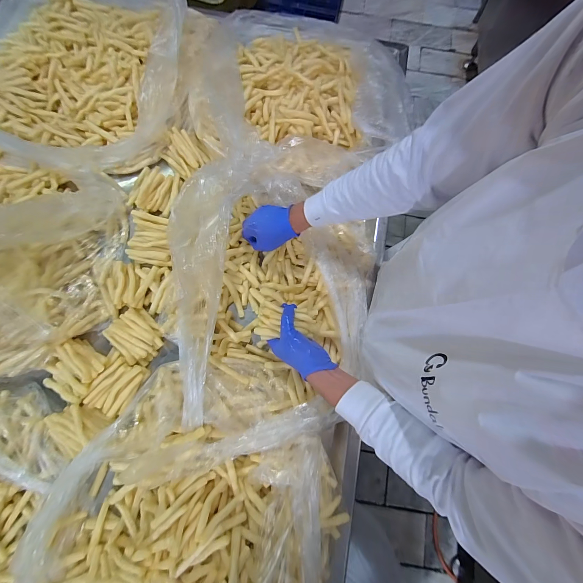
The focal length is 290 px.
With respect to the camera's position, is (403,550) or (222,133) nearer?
(222,133)

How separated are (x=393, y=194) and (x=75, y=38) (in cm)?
98.9

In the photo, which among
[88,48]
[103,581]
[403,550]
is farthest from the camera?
[403,550]

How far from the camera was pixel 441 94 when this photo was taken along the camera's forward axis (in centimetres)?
187.8

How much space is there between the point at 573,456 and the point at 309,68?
863mm

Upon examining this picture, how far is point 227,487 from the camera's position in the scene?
20.90 inches

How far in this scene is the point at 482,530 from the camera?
277 mm

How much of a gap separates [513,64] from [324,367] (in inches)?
16.73

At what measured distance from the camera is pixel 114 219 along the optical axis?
2.206 ft

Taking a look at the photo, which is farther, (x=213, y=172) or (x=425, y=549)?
(x=425, y=549)

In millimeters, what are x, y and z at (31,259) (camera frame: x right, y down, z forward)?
(-548, -67, 611)

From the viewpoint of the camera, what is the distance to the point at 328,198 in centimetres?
50.4

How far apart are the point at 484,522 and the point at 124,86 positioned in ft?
3.429

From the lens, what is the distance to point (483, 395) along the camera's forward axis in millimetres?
237

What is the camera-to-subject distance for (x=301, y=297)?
624 millimetres

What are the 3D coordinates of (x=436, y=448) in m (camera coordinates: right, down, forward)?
(0.184, 0.199, 0.368)

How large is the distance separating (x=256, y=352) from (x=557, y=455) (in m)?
0.500

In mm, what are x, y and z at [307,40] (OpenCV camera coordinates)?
(45, -702, 811)

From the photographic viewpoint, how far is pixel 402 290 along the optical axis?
0.404 meters

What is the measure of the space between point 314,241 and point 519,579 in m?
0.525

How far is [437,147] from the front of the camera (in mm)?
351

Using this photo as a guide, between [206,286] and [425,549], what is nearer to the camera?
[206,286]

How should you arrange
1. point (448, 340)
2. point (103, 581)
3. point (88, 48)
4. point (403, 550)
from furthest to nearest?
point (403, 550) > point (88, 48) > point (103, 581) > point (448, 340)
